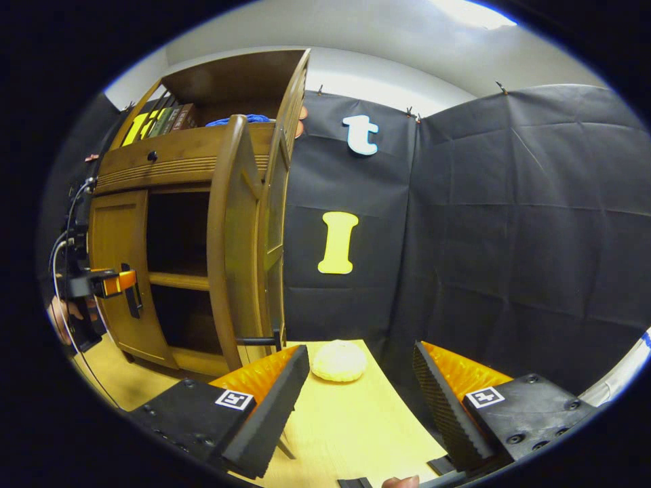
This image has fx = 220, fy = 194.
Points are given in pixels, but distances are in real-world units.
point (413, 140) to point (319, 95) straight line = 61 cm
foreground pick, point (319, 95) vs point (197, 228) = Point (197, 228)
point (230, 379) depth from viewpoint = 9 cm
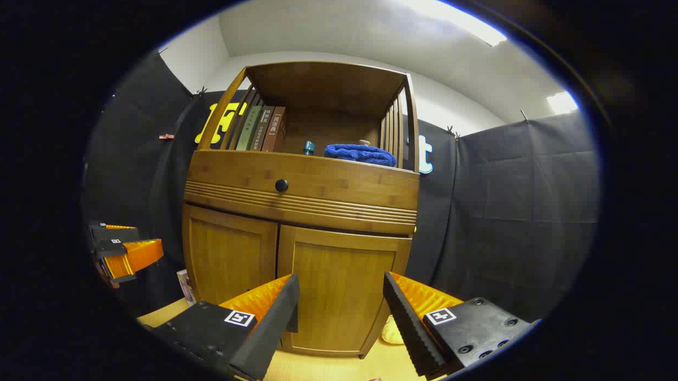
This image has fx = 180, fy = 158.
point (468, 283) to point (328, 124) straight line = 123 cm
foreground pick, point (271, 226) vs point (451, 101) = Point (271, 226)
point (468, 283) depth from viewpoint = 65 cm
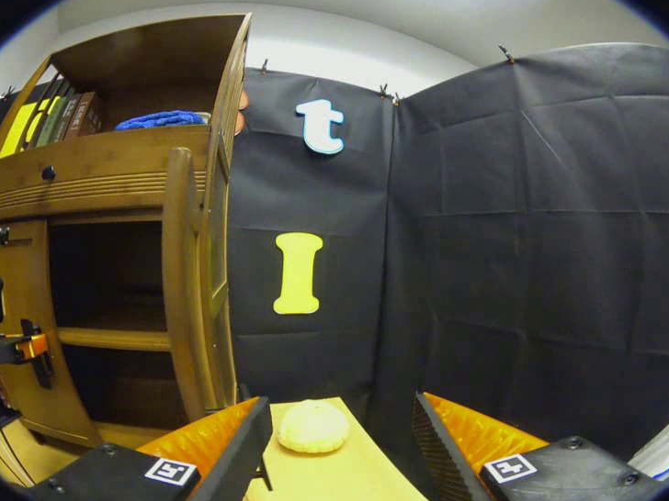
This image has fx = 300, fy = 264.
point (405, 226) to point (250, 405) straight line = 101 cm
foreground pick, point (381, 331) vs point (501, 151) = Point (501, 151)
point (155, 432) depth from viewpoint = 47 cm
